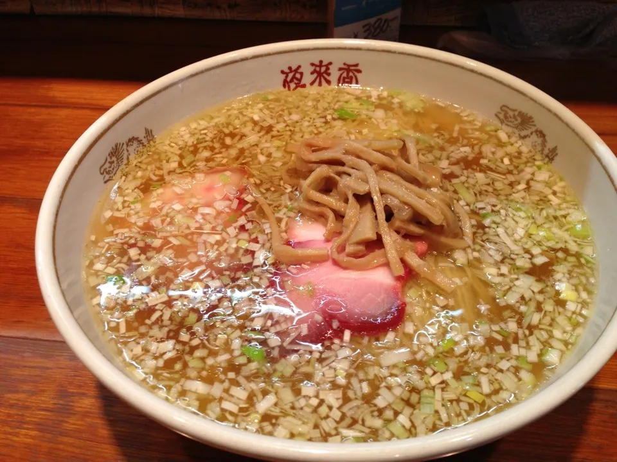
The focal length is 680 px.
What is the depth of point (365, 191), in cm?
24.7
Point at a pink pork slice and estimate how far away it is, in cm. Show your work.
Position in the image: (344, 290)
Edges: (287, 233), (398, 325)
Apparent span = sqrt((398 - 287)^2 + (325 - 233)^2) = 144 px
Actual span ≈ 5.0 cm
Distance from the camera = focal length * actual span / apparent span = 680 * 5.0 / 144 = 23.6 cm
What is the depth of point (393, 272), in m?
0.235
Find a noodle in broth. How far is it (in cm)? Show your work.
Position in the image: (339, 264)
Edges: (84, 260), (593, 272)
Apparent span = sqrt((593 - 84)^2 + (272 - 260)^2) = 509 px
Actual span ≈ 18.3 cm
Distance from the camera = focal length * actual span / apparent span = 680 * 18.3 / 509 = 24.4 cm
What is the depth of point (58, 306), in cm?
20.6
